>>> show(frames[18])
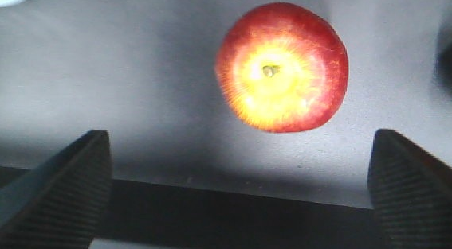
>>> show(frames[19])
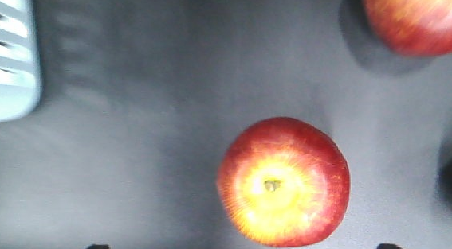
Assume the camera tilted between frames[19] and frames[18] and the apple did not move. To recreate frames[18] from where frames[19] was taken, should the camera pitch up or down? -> down
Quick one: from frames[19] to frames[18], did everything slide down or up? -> up
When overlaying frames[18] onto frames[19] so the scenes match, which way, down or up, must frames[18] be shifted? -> down
